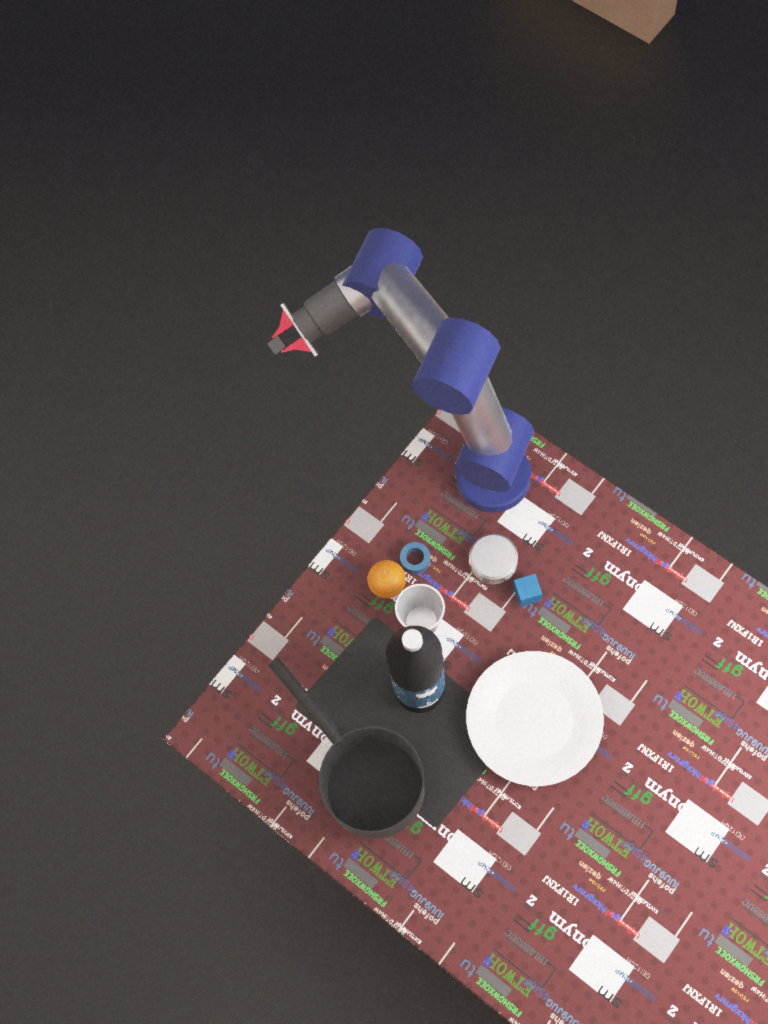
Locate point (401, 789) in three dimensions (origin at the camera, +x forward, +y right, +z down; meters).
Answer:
(2.246, 0.029, 0.462)

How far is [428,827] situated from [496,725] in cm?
20.4

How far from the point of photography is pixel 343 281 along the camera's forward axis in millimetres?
2243

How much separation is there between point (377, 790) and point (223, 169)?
202.3cm

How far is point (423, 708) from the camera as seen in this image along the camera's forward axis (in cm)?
226.4

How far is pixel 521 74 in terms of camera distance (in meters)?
3.706

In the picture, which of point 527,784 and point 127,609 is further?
point 127,609

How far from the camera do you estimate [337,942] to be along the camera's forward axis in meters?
2.920

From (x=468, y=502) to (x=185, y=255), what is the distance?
1.489 metres

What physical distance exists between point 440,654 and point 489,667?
0.230 m

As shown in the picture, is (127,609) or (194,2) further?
(194,2)

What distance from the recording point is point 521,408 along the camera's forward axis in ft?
10.979

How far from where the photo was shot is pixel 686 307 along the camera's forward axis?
3.419 meters

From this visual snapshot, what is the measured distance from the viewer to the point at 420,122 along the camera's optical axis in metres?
3.669

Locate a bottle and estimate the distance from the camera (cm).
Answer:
(416,668), 206.0 cm

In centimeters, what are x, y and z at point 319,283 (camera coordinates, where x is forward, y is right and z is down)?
(350.8, -16.8, -59.5)

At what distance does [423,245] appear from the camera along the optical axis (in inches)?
138.99

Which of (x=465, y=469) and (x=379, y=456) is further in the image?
(x=379, y=456)
